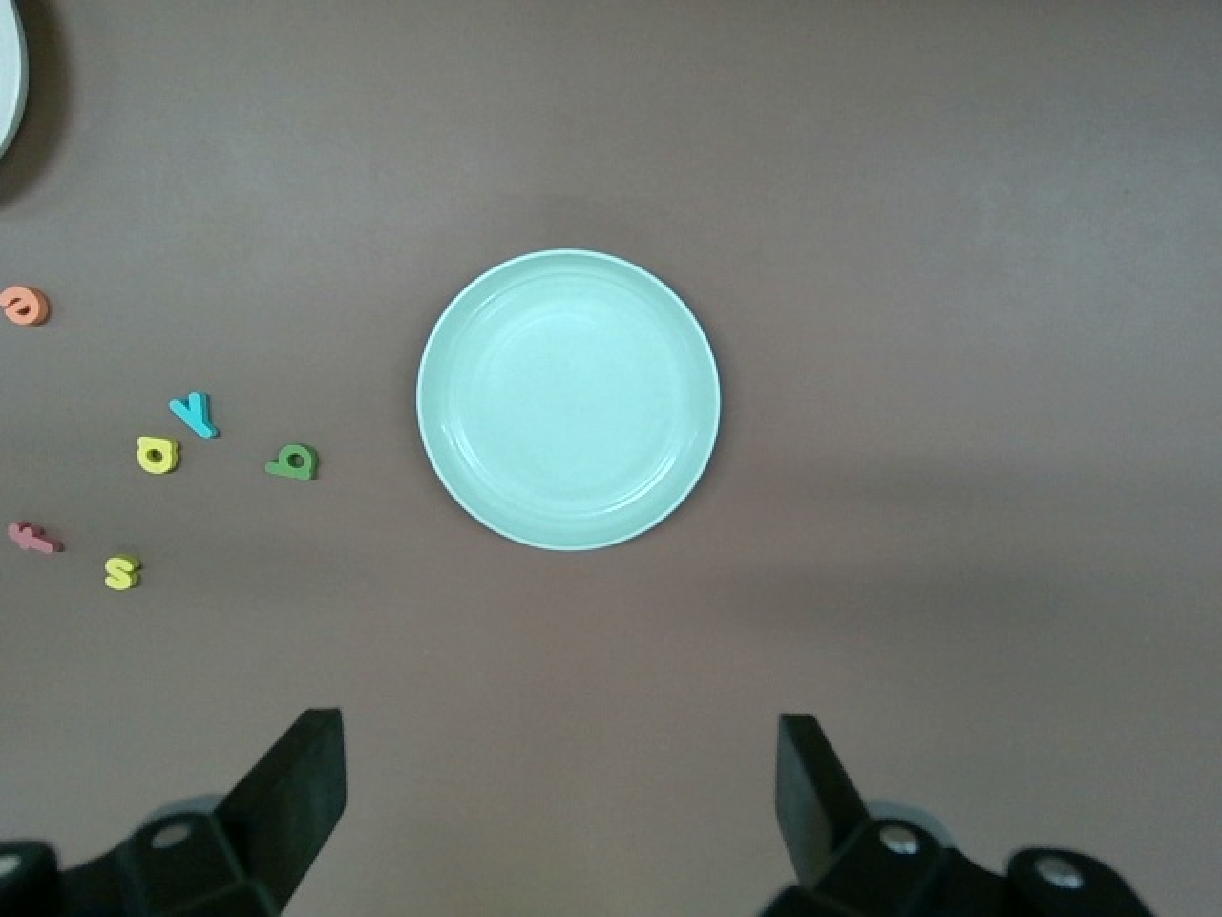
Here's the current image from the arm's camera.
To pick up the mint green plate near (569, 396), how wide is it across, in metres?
I'd put it at 0.198 metres.

